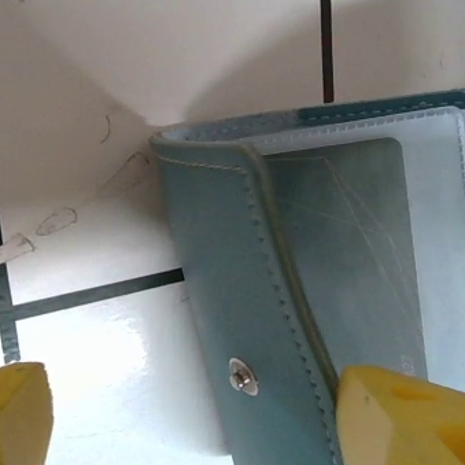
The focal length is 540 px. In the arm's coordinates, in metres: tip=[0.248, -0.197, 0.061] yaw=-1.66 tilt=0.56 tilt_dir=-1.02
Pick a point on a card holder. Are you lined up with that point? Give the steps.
Card holder: pixel (257, 314)
Going straight down, the gripper lands at: (100, 298)
Error right in the picture ≈ 0.016 m
Error up in the picture ≈ 0.009 m, after correcting for the viewing angle (in raw pixels, the point is below the landing spot)
Picture right, in the arm's axes = (cos(yaw), sin(yaw)) = (cos(-1.66), sin(-1.66)) = (-0.089, -0.996)
Picture up, in the arm's axes = (-sin(yaw), cos(yaw)) = (0.996, -0.089)
Move = error right * picture right + error up * picture up = 0.016 * (-0.089, -0.996) + 0.009 * (0.996, -0.089) = (0.008, -0.017) m
Target = tip + move = (0.248, -0.197) + (0.008, -0.017) = (0.256, -0.214) m
Distance to move = sqrt(0.008^2 + (-0.017)^2) = 0.019 m
Lined up (within 0.02 m)? 0.019 < 0.02, so yes
